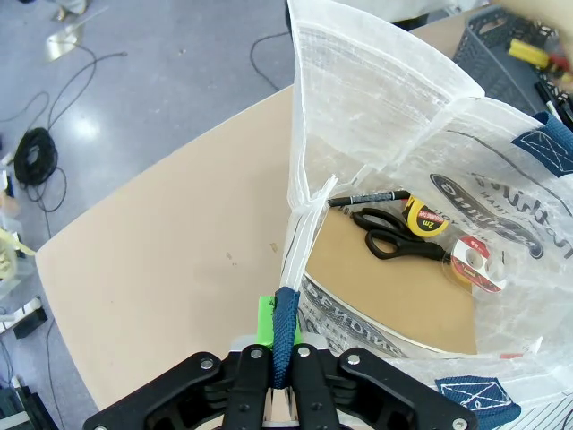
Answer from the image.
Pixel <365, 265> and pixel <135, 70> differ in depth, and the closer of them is pixel <365, 265>.
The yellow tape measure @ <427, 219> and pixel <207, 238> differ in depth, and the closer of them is the yellow tape measure @ <427, 219>.
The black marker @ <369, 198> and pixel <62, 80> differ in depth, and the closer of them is the black marker @ <369, 198>.
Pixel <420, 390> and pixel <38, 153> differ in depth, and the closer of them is pixel <420, 390>.
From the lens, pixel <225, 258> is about 406 mm away.
